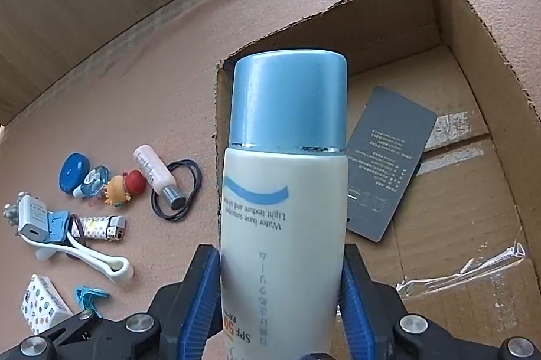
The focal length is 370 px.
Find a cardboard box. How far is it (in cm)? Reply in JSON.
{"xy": [481, 250], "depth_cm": 18.0}
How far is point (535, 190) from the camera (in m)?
0.15
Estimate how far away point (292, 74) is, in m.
0.09
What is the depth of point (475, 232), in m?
0.18
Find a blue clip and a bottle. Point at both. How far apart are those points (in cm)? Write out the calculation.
Blue clip: pixel (84, 295), depth ≈ 29.6 cm
Bottle: pixel (284, 186), depth ≈ 9.3 cm
Difference in the image plane ≈ 22.0 cm
Depth difference = 29.6 - 9.3 = 20.3 cm
Distance = √(difference in the image plane² + depth difference²) = √(22.0² + 20.3²) = 29.9 cm
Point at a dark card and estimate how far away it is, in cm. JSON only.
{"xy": [393, 130], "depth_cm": 22.7}
